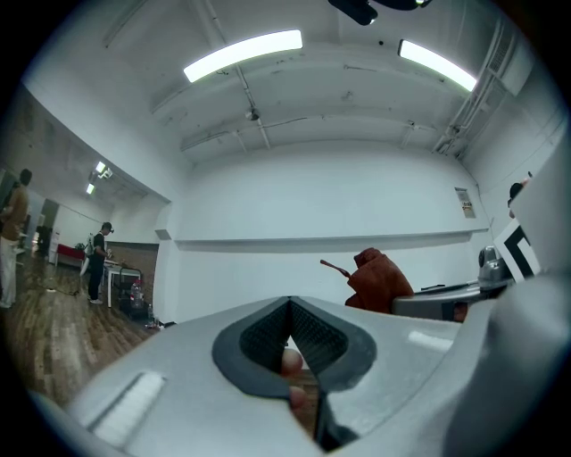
- What depth would a depth sensor at the camera report for point column 384, row 234? A rough figure will do.
- Approx. 128 cm.
- Which has the larger distance to the camera, the cloth located at column 380, row 278 or point column 376, row 148?
- Point column 376, row 148.
- Please determine whether point column 202, row 227 is closer to the camera than point column 382, row 244. Answer yes or no.
- No.
- From the camera, how far is point column 226, row 296? A rough figure will do.
- Approx. 150 cm.
- Identify whichever of point column 252, row 145 and point column 369, row 196 lies farther from the camera.
- Point column 252, row 145.
- Now find how far point column 252, row 145 is from the cloth located at column 380, row 278. A rough figure will do.
- Approx. 235 cm.
